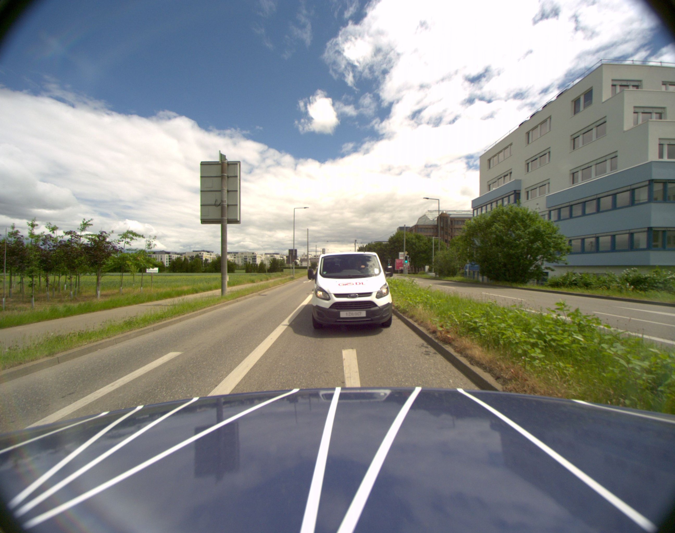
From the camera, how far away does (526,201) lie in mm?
31163

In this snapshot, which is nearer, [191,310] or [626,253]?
[191,310]

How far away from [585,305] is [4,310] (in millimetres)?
28814

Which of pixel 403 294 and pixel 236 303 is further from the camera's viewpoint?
pixel 236 303

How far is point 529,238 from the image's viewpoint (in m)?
15.5

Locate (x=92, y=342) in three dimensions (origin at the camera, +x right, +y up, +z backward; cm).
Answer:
(-534, -159, -514)

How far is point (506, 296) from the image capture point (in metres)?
12.6

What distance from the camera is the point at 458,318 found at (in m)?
5.41

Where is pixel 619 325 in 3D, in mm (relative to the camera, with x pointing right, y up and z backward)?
(7482, -1493, -6309)

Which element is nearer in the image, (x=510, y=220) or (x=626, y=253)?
(x=510, y=220)

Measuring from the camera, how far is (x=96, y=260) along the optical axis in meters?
16.2

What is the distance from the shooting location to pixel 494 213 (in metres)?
17.6

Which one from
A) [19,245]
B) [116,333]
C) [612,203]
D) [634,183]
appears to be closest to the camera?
[116,333]

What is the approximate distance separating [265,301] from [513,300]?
11732 mm

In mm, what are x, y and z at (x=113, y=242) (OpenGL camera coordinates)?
(-19150, 2219, -20146)

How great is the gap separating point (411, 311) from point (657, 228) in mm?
25772

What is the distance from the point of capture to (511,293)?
1362cm

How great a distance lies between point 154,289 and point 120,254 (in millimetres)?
6134

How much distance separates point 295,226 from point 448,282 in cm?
2150

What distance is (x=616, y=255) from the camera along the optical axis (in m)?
20.4

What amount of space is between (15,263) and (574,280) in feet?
132

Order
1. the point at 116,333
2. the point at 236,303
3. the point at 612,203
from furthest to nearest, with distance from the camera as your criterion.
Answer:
the point at 612,203 > the point at 236,303 > the point at 116,333

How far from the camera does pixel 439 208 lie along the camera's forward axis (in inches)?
1135
